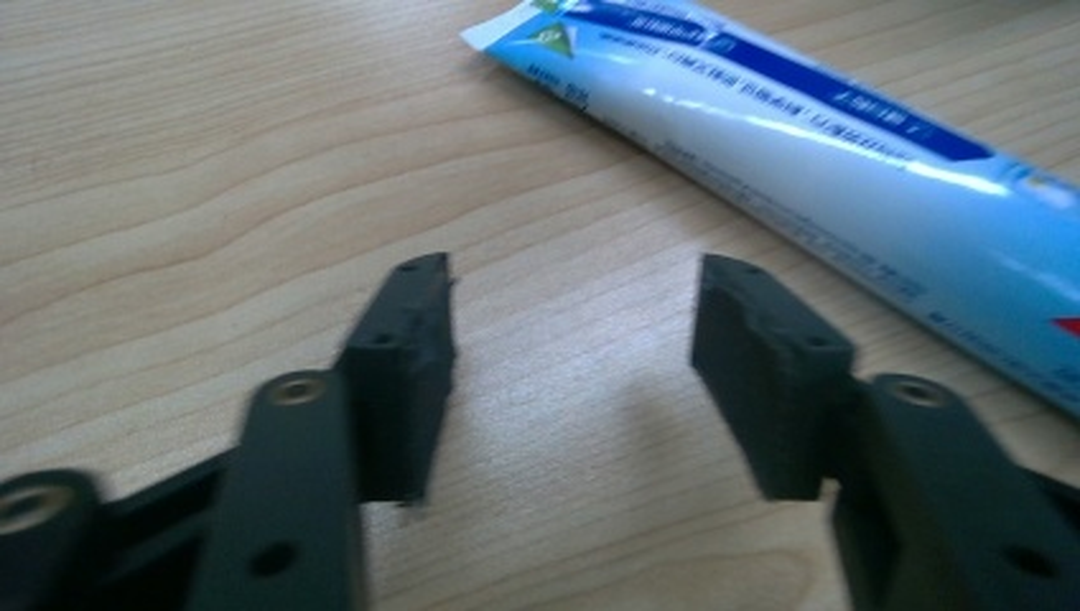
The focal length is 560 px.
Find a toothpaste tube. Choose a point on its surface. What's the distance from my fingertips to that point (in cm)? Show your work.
Where the fingertips would meet: pixel (589, 315), depth ≈ 11.2 cm
Toothpaste tube: pixel (936, 220), depth ≈ 11.4 cm
Forward = object depth − fingertip depth = 11.4 − 11.2 = 0.2 cm
Right of the fingertips ≈ 7.2 cm
Down from the fingertips ≈ -2.0 cm
Straight-line distance = √(forward² + right² + down²) = √(0.2² + 7.2² + (-2.0)²) = 7.5 cm
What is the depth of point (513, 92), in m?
0.157
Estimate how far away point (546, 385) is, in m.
0.123
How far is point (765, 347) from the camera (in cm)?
7.8
